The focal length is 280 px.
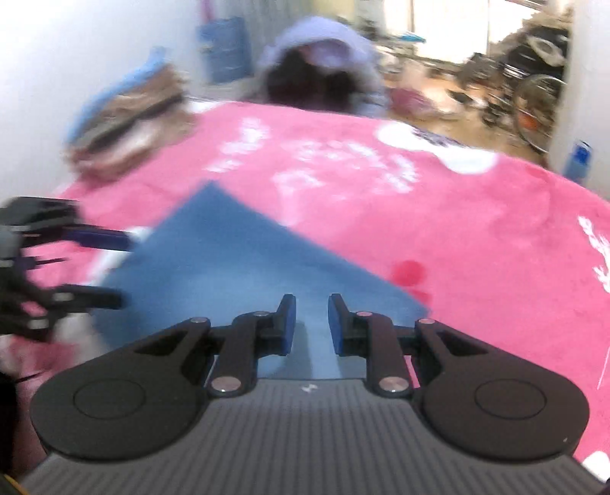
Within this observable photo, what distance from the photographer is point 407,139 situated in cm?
31.2

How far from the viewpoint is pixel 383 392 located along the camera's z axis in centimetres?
5.5

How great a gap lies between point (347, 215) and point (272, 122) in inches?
11.38

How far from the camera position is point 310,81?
2.724 feet

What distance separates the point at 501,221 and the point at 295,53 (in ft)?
2.82

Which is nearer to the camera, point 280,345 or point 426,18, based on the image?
point 280,345

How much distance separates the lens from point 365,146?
0.31 metres

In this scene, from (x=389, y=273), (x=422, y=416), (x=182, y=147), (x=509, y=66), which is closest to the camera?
(x=422, y=416)

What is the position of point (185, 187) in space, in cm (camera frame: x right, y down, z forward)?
(-16.5, -7.3, 34.3)

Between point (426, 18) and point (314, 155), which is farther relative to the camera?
point (426, 18)

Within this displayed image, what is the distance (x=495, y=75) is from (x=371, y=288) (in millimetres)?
1761

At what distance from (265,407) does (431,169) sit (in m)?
0.27

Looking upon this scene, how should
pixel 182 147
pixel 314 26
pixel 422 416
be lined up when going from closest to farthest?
pixel 422 416, pixel 182 147, pixel 314 26

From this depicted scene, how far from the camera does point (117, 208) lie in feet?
1.15

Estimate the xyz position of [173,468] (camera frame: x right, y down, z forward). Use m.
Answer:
(-0.023, 0.038, 0.032)

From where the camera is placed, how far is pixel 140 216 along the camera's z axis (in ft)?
1.03

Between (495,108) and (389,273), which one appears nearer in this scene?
(389,273)

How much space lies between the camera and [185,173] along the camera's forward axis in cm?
37.6

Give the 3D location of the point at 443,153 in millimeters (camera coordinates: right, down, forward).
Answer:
(146, -98, 278)

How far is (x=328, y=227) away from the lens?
0.750ft

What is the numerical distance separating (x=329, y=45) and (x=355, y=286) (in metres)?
0.88

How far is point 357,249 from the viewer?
207 mm

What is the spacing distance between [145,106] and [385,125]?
402mm
